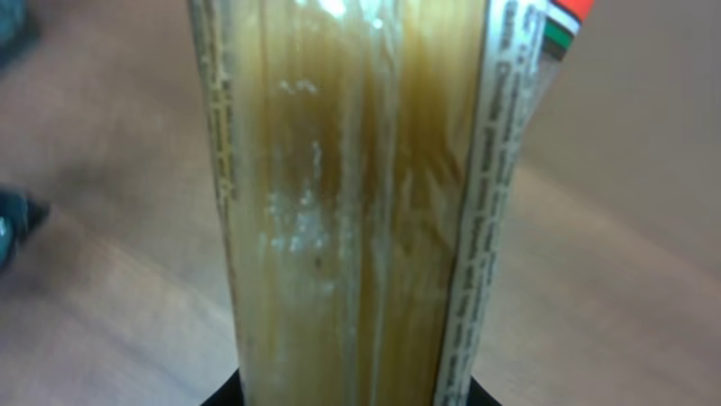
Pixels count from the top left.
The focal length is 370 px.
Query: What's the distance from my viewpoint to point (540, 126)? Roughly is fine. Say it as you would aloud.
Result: four hundred fifty-five millimetres
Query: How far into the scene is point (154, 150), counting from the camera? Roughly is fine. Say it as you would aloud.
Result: four hundred fifty-six millimetres
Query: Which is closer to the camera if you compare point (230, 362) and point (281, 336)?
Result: point (281, 336)
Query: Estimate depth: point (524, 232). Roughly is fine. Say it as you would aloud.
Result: four hundred seventy-two millimetres
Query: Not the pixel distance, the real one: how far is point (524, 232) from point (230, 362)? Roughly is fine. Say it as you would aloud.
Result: three hundred eighty-four millimetres
